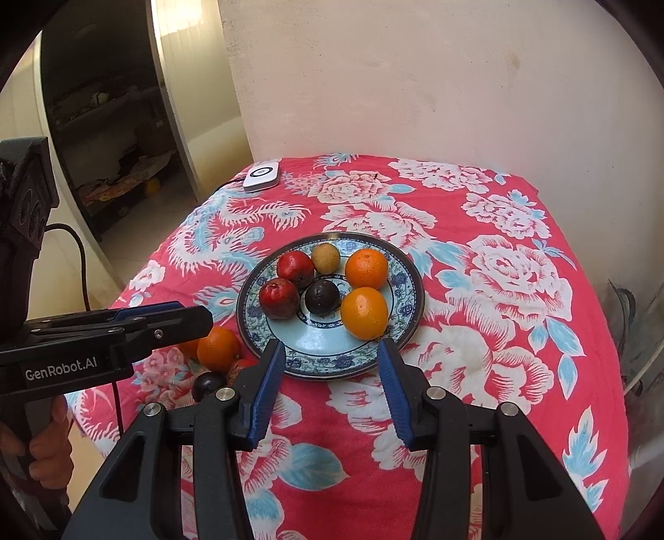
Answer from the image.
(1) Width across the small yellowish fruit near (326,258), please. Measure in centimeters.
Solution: 2.4 cm
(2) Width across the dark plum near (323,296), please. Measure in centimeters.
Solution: 2.7 cm
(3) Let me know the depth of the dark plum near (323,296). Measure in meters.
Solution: 0.187 m
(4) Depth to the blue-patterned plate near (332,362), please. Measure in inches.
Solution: 6.5 in
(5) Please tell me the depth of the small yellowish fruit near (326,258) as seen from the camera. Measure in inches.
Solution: 8.5 in
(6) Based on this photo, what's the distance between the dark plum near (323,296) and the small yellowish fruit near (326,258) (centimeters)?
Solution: 4.1 cm
